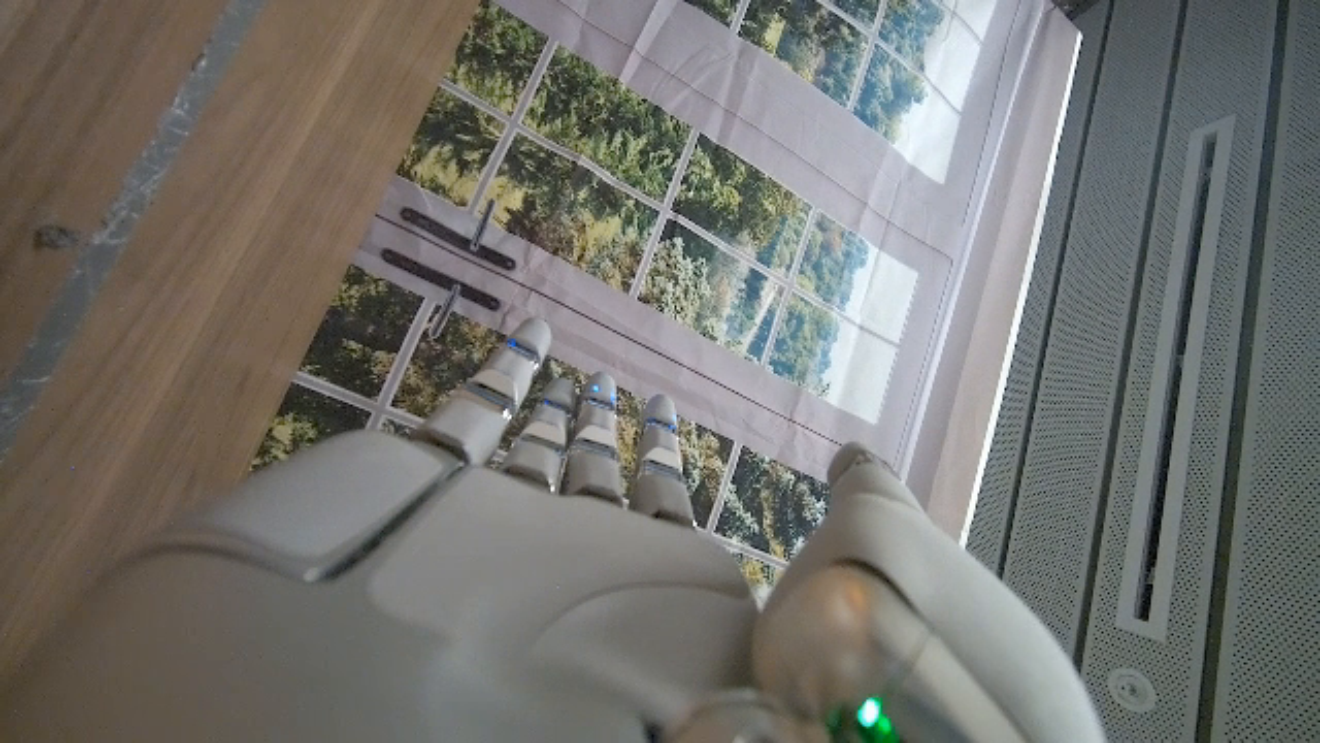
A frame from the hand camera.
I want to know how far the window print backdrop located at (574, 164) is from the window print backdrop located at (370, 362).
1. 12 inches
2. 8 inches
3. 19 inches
1
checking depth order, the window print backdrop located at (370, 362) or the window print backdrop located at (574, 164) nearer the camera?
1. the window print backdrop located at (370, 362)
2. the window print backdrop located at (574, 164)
1
